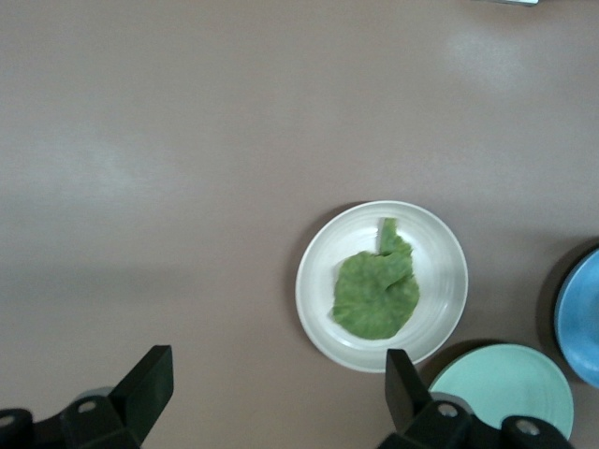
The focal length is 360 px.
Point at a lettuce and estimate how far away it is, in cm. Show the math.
Pixel: (376, 291)
Edge pixels: (342, 326), (411, 254)
Size in the image = √((411 - 342)² + (326 - 254)²) = 100 px
Actual size ≈ 11.5 cm
Distance = focal length · actual size / size in the image = 360 · 11.5 / 100 = 41.4 cm
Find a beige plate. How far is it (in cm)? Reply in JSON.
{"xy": [440, 253], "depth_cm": 42.1}
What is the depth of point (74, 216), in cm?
39.2
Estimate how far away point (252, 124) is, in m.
0.401
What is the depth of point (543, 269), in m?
0.453
